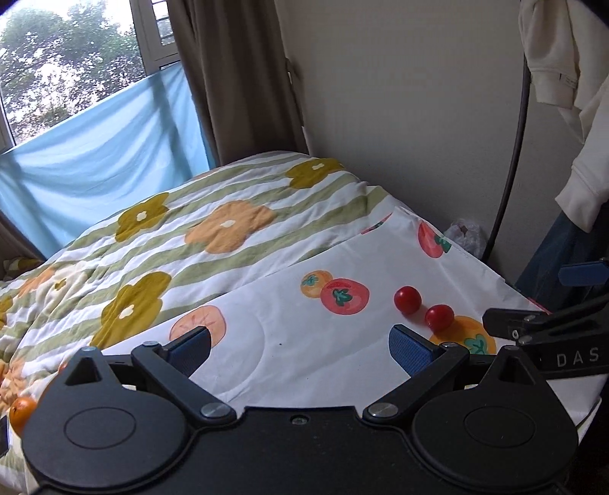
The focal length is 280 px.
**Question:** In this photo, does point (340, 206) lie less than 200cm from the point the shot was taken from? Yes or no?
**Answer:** yes

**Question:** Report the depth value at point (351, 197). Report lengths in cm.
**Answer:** 80.7cm

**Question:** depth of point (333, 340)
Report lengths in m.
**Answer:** 0.299m

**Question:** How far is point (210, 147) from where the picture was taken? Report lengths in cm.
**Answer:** 134.3cm

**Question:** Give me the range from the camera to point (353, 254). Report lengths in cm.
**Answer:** 39.7cm

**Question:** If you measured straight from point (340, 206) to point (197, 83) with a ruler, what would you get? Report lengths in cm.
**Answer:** 98.9cm

